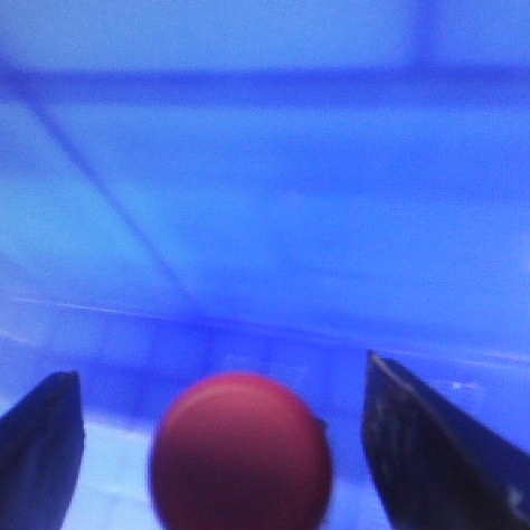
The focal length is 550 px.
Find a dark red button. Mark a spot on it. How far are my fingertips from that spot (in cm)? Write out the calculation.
Where the fingertips would meet: pixel (222, 405), depth ~ 11.7 cm
Dark red button: pixel (239, 456), depth ~ 10.8 cm
Ahead = object depth - fingertip depth = 10.8 - 11.7 = -0.9 cm
Right of the fingertips ~ 0.3 cm
Down from the fingertips ~ 0.8 cm
Total distance = sqrt(ahead**2 + right**2 + down**2) = sqrt((-0.9)**2 + 0.3**2 + 0.8**2) = 1.2 cm
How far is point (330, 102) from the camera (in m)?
0.077
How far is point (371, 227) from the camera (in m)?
0.104
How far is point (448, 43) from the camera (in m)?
0.064
